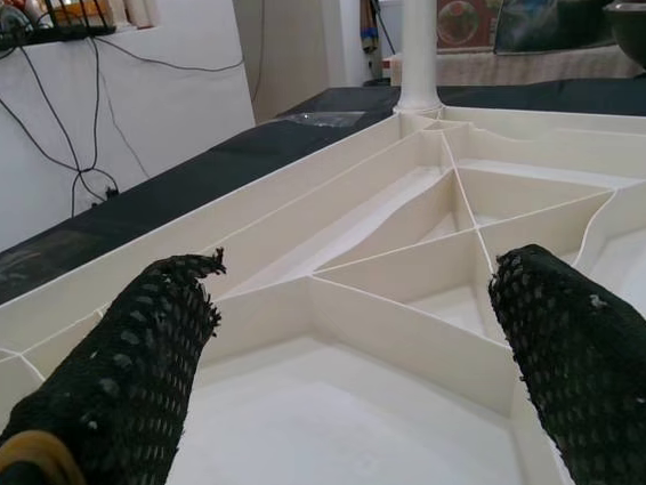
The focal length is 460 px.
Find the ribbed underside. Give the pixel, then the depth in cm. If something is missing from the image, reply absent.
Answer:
(404, 269), 22 cm
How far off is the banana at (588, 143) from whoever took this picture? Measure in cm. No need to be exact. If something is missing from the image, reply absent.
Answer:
absent
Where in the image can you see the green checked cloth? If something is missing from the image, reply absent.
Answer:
absent
